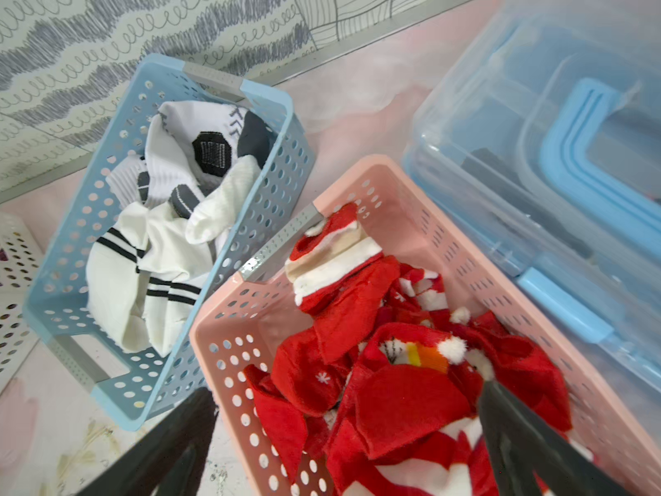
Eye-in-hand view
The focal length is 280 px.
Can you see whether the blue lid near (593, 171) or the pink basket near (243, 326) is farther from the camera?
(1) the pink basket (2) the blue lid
(1)
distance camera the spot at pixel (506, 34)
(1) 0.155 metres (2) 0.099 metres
(1)
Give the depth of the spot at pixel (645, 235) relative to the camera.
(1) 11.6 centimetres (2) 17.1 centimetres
(1)
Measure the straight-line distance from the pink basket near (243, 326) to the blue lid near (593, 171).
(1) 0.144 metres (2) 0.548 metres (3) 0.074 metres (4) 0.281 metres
(4)
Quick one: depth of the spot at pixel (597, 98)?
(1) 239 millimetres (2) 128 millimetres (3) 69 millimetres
(2)
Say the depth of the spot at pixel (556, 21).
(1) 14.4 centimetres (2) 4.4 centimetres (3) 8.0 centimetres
(1)
